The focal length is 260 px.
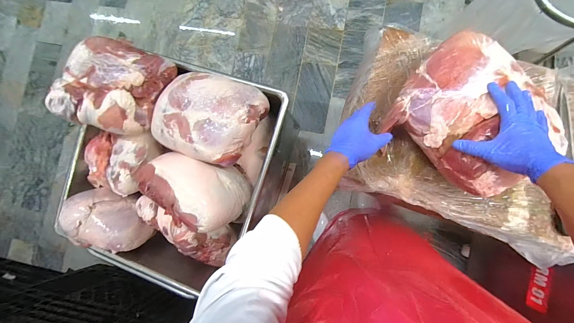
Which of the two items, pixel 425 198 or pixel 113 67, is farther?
pixel 113 67

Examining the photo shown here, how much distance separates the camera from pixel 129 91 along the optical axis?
27.07 inches

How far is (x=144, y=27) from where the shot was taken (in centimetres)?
150.5

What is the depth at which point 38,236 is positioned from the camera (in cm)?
150.9

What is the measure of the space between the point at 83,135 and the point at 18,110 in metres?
1.126

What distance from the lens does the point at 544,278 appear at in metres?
0.740

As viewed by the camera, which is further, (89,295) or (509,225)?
(89,295)

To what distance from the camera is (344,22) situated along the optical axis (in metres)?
1.409

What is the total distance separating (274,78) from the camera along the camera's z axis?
1.437 metres

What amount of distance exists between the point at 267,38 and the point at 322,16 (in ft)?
1.079

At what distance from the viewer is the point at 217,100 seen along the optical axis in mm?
664

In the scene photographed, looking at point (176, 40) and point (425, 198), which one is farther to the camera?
point (176, 40)

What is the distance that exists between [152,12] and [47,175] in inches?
43.65

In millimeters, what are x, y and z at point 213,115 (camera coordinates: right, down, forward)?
(-187, -117, 654)

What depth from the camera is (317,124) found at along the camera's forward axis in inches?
55.80

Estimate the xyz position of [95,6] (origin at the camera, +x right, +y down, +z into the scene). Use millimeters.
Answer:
(-1112, -901, 1491)

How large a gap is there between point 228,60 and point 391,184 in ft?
3.938

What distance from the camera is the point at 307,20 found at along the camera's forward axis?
1.427 meters

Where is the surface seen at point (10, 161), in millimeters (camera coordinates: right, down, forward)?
(-1606, -1, 1495)

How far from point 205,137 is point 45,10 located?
161.4 centimetres

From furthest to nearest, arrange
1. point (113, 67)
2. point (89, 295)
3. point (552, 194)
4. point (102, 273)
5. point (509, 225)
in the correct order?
point (102, 273) > point (89, 295) > point (113, 67) > point (509, 225) > point (552, 194)

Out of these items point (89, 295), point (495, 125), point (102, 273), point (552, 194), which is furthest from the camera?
point (102, 273)

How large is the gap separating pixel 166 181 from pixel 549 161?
2.505 ft
